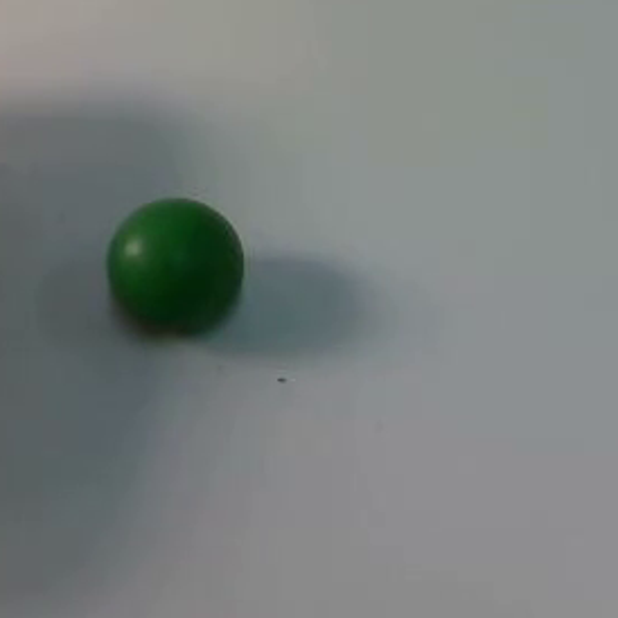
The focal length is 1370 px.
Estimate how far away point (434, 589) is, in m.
0.41
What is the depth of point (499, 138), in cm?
52.6
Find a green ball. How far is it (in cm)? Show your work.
Location: (172, 260)
Endpoints: (107, 266), (242, 266)
Size in the image = 242 - 107 = 135 px
Real size ≈ 4.3 cm
Depth = focal length * real size / size in the image = 1370 * 4.3 / 135 = 43.6 cm
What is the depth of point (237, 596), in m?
0.41
